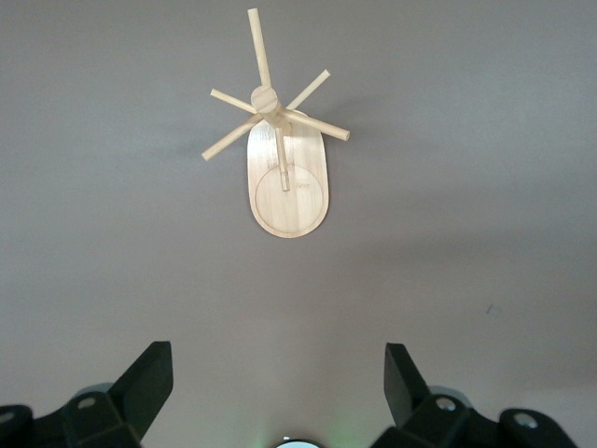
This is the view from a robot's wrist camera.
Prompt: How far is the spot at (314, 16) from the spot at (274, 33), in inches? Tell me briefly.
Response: Between the spot at (314, 16) and the spot at (274, 33), the distance is 2.8 inches.

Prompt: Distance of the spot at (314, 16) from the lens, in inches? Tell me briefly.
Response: In camera coordinates, the spot at (314, 16) has a depth of 23.0 inches.

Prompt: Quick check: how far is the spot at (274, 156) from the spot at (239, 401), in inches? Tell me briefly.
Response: The Euclidean distance from the spot at (274, 156) to the spot at (239, 401) measures 18.9 inches.

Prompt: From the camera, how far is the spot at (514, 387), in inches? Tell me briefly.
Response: The depth of the spot at (514, 387) is 27.3 inches.

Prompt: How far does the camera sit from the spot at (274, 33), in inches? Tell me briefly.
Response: From where the picture was taken, the spot at (274, 33) is about 23.3 inches away.

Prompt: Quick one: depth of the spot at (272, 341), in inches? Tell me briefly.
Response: The camera sees the spot at (272, 341) at a depth of 27.0 inches.

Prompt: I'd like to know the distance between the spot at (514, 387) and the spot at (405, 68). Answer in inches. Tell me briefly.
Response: Measured point to point, the spot at (514, 387) and the spot at (405, 68) are 24.8 inches apart.

